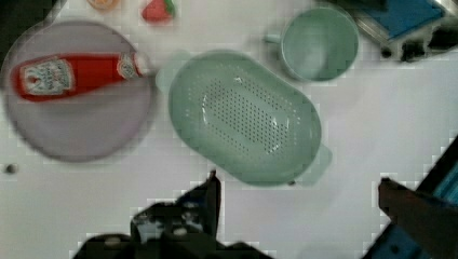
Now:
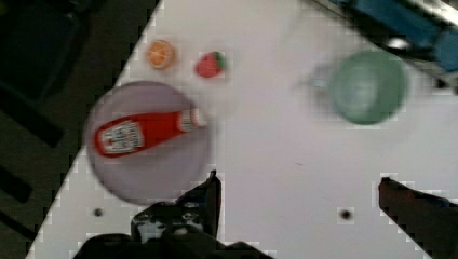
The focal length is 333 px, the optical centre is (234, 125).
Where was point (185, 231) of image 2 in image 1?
on the gripper
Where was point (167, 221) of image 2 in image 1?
on the gripper
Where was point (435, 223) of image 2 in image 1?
on the gripper
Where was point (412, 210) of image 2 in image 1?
on the gripper
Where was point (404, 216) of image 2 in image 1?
on the gripper
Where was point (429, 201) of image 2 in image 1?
on the gripper
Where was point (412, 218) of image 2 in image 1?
on the gripper
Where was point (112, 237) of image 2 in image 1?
on the gripper
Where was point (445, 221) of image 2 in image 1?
on the gripper
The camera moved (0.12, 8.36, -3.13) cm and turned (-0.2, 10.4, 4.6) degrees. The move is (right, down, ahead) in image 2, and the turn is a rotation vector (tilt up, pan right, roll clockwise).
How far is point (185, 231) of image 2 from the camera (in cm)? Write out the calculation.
In image 1: it moves with the camera, so can't triangulate
Estimated depth ≈ 10.1 cm
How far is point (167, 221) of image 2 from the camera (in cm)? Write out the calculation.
In image 1: it moves with the camera, so can't triangulate
Estimated depth ≈ 10.9 cm
